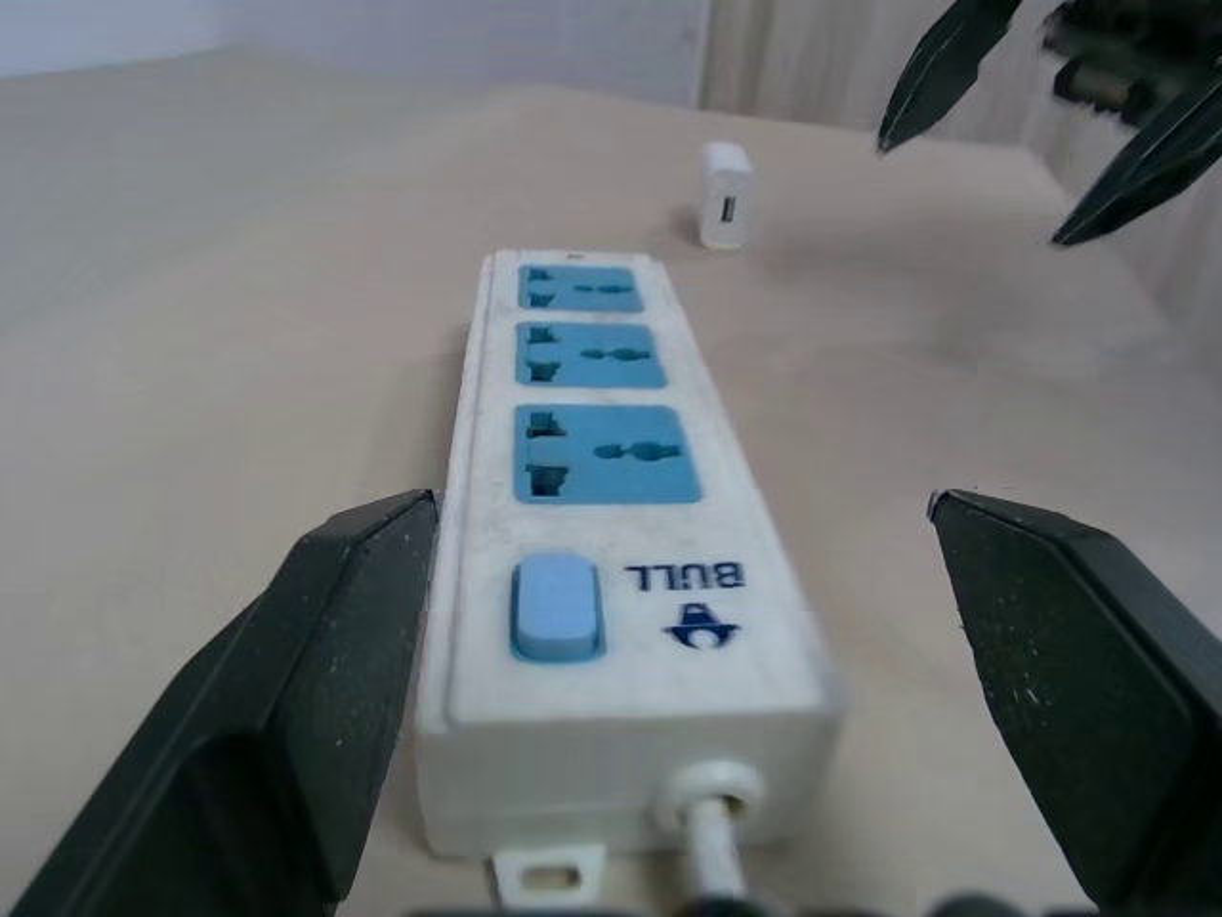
**Question:** If an ultrasonic sensor beside the lens pinged both, which echo would return first: the power strip or the white charger?
**Answer:** the power strip

**Question:** If you crop this photo a little at a time from the top edge, which of the power strip or the white charger gets cut off first?
**Answer:** the white charger

